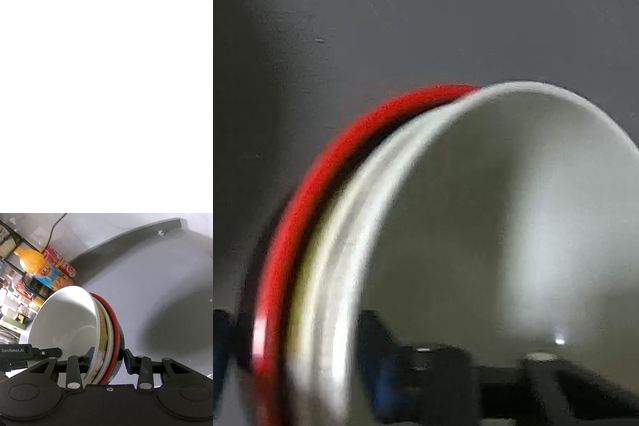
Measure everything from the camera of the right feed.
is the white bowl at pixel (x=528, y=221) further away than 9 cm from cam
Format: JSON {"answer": true}
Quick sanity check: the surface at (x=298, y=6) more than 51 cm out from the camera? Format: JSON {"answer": false}
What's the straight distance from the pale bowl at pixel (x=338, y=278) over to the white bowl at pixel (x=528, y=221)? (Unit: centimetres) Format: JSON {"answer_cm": 10.9}
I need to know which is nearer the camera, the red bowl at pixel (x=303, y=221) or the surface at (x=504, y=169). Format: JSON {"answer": "red bowl at pixel (x=303, y=221)"}
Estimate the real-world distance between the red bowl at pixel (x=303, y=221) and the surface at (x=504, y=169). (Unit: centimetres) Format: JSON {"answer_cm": 8.6}
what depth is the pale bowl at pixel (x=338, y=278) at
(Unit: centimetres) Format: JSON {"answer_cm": 11.7}
